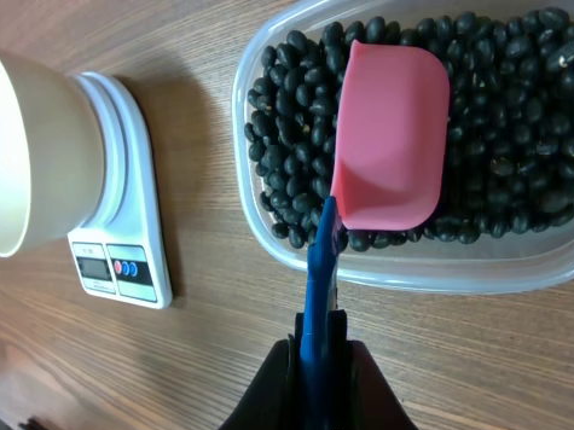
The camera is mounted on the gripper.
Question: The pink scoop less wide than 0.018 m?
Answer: nope

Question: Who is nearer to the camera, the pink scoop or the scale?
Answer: pink scoop

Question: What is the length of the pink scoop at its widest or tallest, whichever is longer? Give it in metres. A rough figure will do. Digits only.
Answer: 0.07

